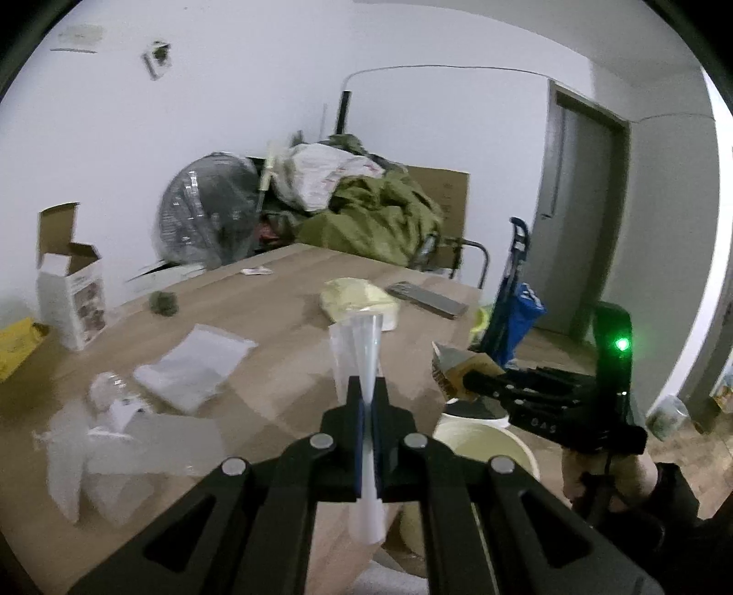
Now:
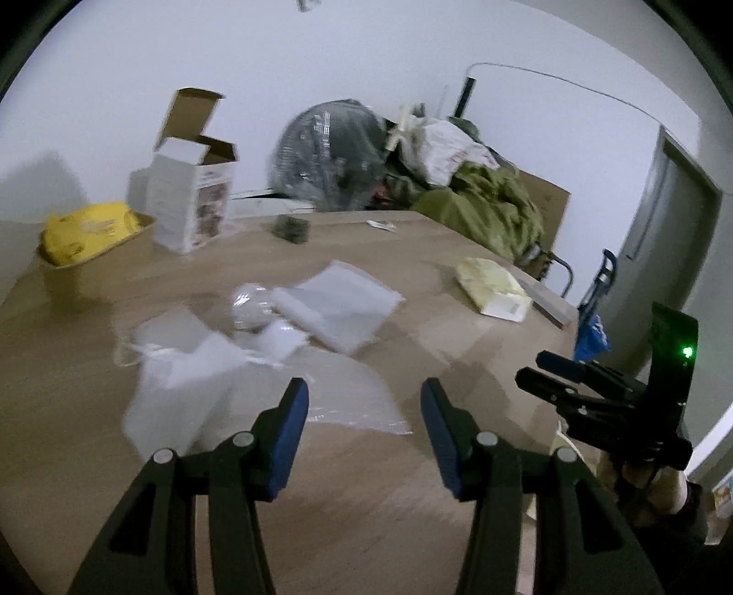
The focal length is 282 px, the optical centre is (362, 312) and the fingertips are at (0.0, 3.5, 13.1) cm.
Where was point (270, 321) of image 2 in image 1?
[112, 401]
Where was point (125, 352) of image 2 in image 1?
[36, 441]
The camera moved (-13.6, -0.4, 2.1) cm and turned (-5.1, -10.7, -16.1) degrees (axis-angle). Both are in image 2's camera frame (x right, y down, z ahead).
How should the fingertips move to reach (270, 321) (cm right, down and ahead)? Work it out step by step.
In image 1: (112, 401)
Lens distortion: too large to triangulate
Depth by eye ≈ 19.5 cm
Right of the camera ≈ -6.6 cm
Down from the camera ≈ 0.7 cm
Offset = (right, down, depth) − fingertips = (-6.6, 0.7, 19.5) − (0.0, 3.5, 13.1) = (-6.6, -2.8, 6.4) cm
Would the fingertips close on that exact spot? no
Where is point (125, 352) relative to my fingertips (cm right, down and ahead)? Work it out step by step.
In image 1: (36, 441)
Lens distortion: too large to triangulate
Depth by eye ≈ 17.7 cm
Right of the camera ≈ -20.4 cm
Down from the camera ≈ 3.4 cm
Offset = (right, down, depth) − fingertips = (-20.4, 3.4, 17.7) − (0.0, 3.5, 13.1) = (-20.4, -0.1, 4.6) cm
Would the fingertips close on that exact spot? no
